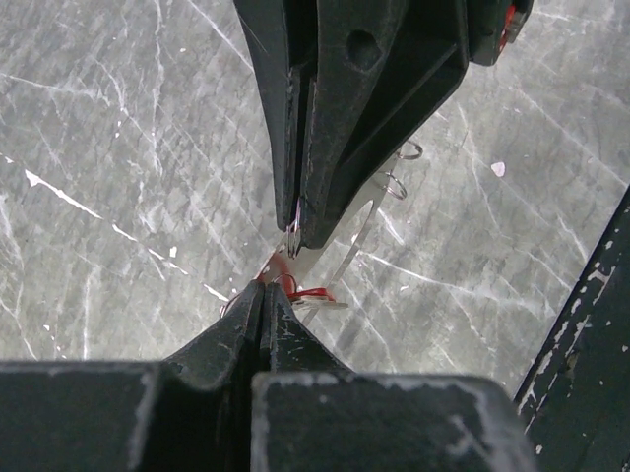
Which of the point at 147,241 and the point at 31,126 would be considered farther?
the point at 31,126

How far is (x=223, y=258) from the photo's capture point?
12.56 inches

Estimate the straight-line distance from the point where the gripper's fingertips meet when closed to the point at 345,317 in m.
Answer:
0.16

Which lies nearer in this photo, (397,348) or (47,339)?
(397,348)

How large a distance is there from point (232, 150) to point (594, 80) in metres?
0.26

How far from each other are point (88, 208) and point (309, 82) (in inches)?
12.01

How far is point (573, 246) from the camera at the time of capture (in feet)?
0.91

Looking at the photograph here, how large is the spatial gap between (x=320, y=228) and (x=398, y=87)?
0.05 metres

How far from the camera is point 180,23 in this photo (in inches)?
14.49

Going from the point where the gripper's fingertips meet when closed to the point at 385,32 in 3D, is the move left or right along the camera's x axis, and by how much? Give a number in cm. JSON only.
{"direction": "right", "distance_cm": 3.1}

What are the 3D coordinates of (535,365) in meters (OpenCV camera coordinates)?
(0.135, 0.079, 0.269)

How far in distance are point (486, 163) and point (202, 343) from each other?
26.1 centimetres

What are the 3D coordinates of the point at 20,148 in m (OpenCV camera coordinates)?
(-0.276, -0.082, 0.377)

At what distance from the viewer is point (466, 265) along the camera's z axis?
28.7cm

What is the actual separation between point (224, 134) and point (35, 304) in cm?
21.6

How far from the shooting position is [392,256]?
0.974 ft

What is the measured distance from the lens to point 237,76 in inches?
13.63

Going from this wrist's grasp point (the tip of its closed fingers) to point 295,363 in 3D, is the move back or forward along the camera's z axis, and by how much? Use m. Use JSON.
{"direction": "back", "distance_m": 0.069}

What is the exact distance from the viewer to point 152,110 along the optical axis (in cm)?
35.6

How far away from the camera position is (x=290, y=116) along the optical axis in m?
0.12

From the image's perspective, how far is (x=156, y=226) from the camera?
0.34 meters

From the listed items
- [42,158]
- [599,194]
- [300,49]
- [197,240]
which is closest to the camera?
[300,49]

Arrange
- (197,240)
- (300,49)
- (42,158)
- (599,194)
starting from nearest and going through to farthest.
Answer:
(300,49), (599,194), (197,240), (42,158)

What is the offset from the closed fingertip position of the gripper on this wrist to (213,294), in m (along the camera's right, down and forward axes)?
(-0.060, 0.026, 0.167)

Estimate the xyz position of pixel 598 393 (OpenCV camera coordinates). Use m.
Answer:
(0.166, 0.093, 0.259)

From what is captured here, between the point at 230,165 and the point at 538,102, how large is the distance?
0.733 ft

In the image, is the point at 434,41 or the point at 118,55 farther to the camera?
the point at 118,55
